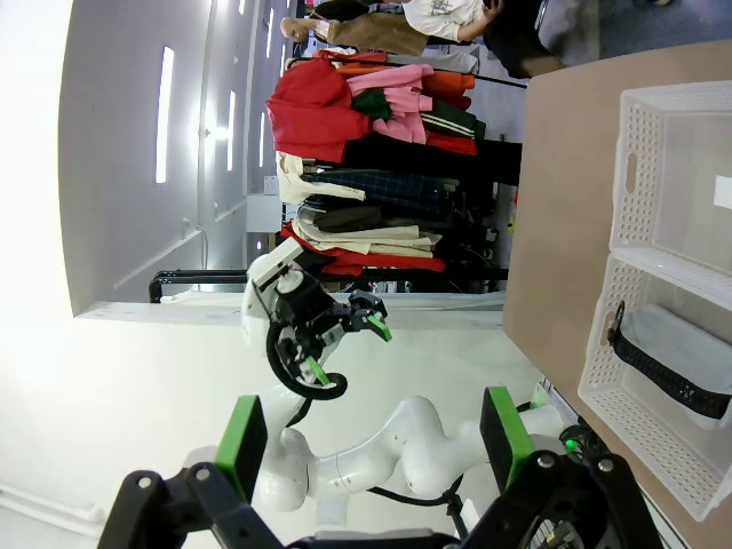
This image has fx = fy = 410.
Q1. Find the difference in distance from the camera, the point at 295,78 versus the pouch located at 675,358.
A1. 1.19 m

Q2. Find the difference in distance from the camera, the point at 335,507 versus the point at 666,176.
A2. 1.61 m

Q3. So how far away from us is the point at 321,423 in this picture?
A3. 2.01 m

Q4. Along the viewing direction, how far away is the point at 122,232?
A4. 2.18 m

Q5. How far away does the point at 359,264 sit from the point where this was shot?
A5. 2.03 m

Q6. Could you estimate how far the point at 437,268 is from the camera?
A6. 2.04 m

